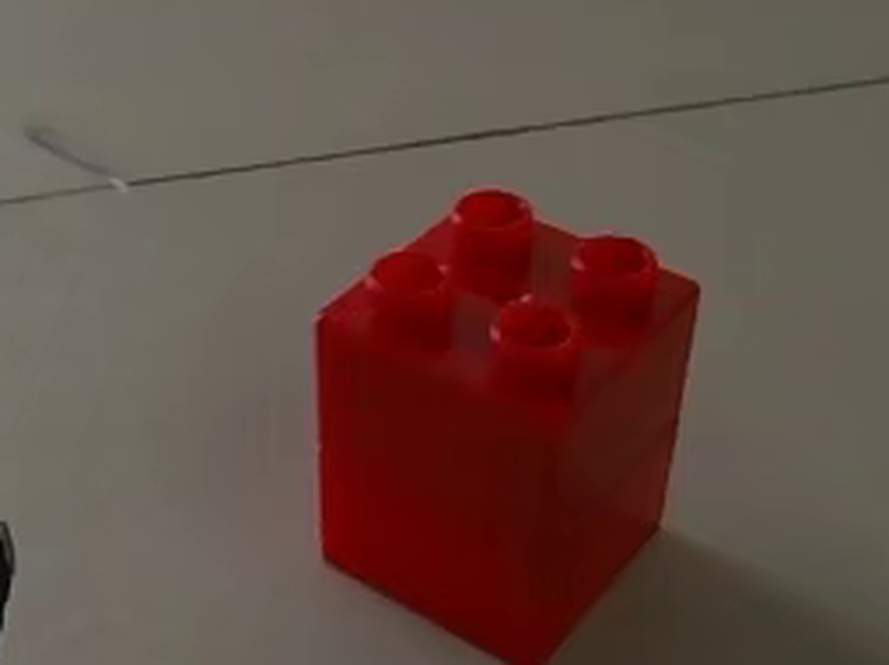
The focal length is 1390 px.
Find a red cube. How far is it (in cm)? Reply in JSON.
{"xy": [502, 369], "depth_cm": 14.8}
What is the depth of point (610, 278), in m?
0.15
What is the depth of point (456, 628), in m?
0.17
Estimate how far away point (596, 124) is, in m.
0.27
